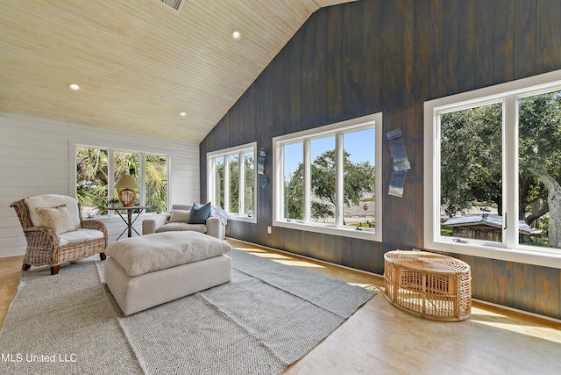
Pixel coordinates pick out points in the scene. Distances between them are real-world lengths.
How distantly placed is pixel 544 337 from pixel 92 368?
3061 millimetres

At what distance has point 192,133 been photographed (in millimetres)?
5688

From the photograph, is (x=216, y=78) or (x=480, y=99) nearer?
(x=480, y=99)

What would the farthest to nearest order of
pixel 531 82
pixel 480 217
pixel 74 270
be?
pixel 74 270, pixel 480 217, pixel 531 82

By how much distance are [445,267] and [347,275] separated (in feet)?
3.69

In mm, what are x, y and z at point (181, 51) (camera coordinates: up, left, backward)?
(2080, 1523, -3613)

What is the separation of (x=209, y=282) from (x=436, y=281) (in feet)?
7.00

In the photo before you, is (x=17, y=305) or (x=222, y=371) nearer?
(x=222, y=371)

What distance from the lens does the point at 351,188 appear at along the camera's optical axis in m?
3.35

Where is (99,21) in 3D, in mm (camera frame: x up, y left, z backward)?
(2030, 2218, -2893)

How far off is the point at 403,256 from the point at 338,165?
149cm

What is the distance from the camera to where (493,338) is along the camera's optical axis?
172 cm

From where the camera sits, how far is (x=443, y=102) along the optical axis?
2449 millimetres

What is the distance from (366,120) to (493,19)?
1.39m

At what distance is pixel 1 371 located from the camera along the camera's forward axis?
53.9 inches

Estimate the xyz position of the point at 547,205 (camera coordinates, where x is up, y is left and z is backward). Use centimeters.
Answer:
(-16, -235, -207)

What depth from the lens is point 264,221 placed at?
439 centimetres

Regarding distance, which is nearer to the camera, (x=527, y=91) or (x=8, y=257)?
(x=527, y=91)

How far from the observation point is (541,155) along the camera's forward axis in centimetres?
207

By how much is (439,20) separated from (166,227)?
15.1ft

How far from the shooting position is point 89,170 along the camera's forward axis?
15.1 feet

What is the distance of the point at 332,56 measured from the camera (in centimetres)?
337

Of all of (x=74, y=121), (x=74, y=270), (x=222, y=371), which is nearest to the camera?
(x=222, y=371)
